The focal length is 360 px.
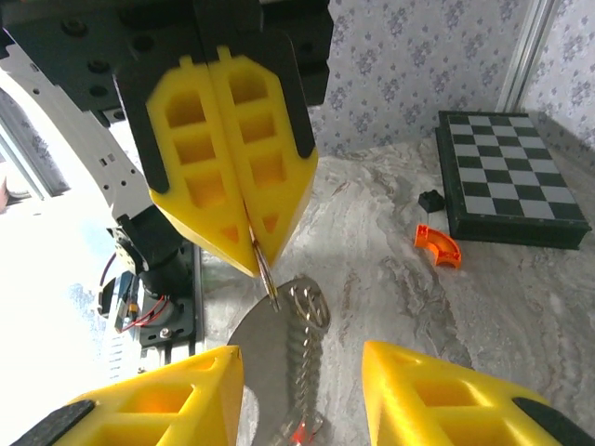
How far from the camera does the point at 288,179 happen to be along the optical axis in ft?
0.36

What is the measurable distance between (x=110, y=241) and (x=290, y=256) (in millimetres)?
311

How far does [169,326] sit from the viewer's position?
0.47 metres

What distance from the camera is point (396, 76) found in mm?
743

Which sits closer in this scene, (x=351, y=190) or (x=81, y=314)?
(x=81, y=314)

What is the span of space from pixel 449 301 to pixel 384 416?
45.0cm

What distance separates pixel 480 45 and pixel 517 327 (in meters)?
0.59

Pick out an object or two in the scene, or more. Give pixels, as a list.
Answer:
- keyring [308, 301]

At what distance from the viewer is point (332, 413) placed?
0.39 metres

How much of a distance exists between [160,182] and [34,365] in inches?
19.39

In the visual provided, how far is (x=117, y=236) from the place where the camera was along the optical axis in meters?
0.43

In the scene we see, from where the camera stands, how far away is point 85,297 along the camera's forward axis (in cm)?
52.5

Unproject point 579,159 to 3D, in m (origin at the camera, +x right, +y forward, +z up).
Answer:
(0.550, 0.703, 0.126)

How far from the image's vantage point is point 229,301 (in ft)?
1.65

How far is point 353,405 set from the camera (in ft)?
1.28

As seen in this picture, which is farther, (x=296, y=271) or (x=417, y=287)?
(x=296, y=271)

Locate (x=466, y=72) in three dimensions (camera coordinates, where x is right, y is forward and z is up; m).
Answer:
(0.361, 0.776, 0.325)

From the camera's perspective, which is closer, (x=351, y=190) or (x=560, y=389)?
(x=560, y=389)
